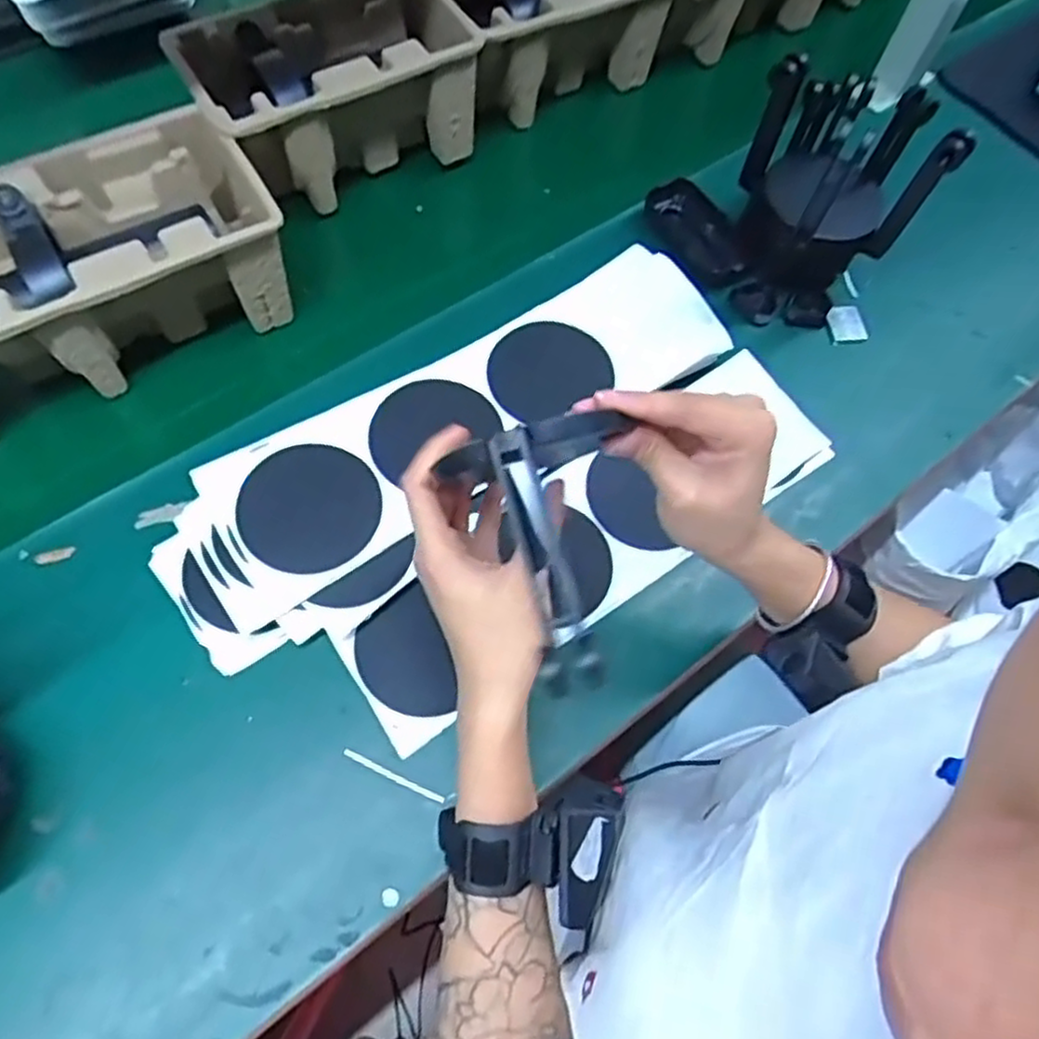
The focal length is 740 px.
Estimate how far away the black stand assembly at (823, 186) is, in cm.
58.9
